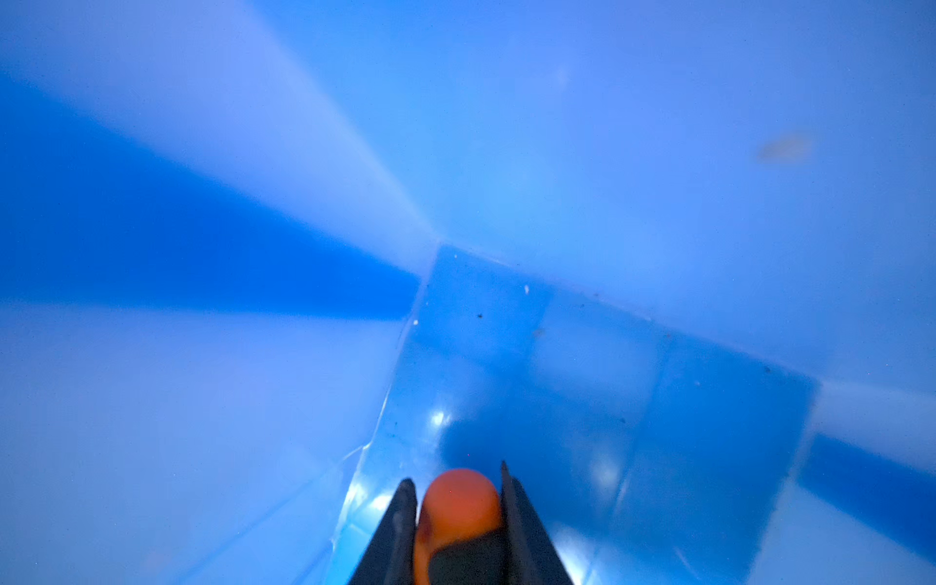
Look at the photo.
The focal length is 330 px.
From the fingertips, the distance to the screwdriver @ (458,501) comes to 1.4 centimetres.
